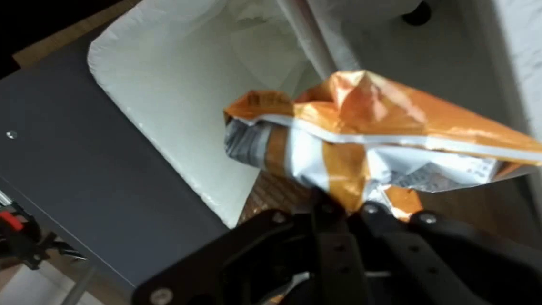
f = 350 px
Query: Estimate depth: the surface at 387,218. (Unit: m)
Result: The camera sees the surface at 387,218 at a depth of 0.123 m.
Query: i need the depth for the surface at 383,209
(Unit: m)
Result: Looking through the camera, the surface at 383,209 is about 0.129 m away.
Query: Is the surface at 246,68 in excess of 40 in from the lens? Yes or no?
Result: no
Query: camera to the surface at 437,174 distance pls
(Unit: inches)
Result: Along the camera's viewing axis, the surface at 437,174 is 4.9 in out.
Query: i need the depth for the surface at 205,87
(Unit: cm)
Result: The z-distance from the camera to the surface at 205,87 is 62.1 cm.
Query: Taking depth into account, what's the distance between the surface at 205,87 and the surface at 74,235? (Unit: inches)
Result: The 3D distance between the surface at 205,87 and the surface at 74,235 comes to 13.3 in.
